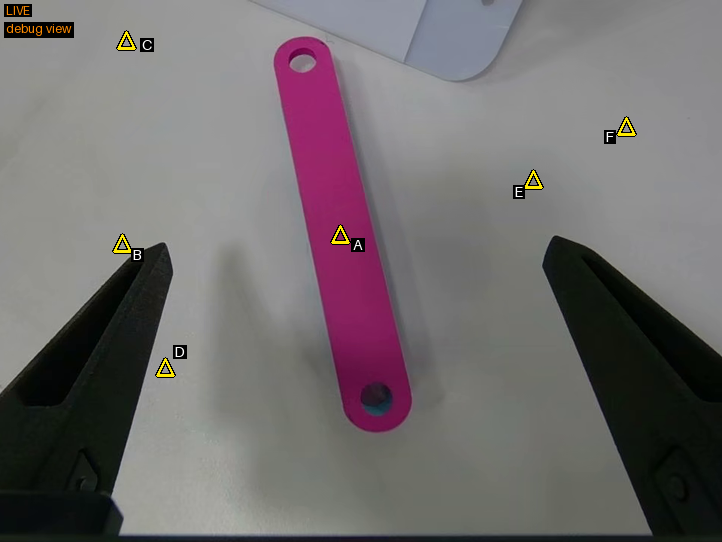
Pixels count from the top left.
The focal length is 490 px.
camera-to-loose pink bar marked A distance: 5.9 in
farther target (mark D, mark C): mark C
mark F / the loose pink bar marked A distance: 4.2 in
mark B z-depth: 6.4 in
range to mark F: 6.9 in
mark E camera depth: 6.7 in
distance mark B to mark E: 5.6 in
